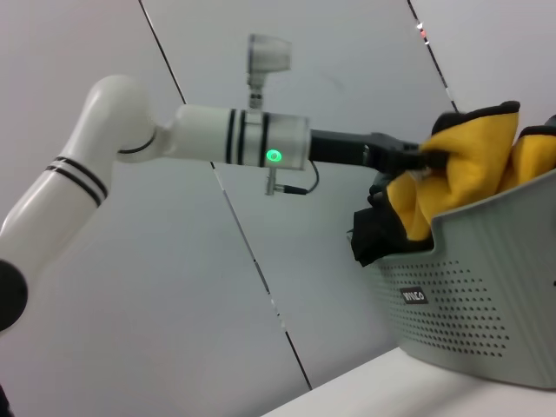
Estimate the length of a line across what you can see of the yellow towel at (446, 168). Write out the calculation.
Actual size ≈ 15.7 cm
Edge pixels: (391, 204), (517, 123)
Apparent size = sqrt((517 - 391)^2 + (204 - 123)^2) = 150 px
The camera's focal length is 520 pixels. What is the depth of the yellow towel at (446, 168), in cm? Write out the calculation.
Distance from the camera = focal length * actual size / apparent size = 520 * 15.7 / 150 = 54.4 cm
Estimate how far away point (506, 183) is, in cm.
51.9
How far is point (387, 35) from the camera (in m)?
0.84
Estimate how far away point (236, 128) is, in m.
0.49
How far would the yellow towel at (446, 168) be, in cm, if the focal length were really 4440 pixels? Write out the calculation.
Distance from the camera = focal length * actual size / apparent size = 4440 * 15.7 / 150 = 464.7 cm
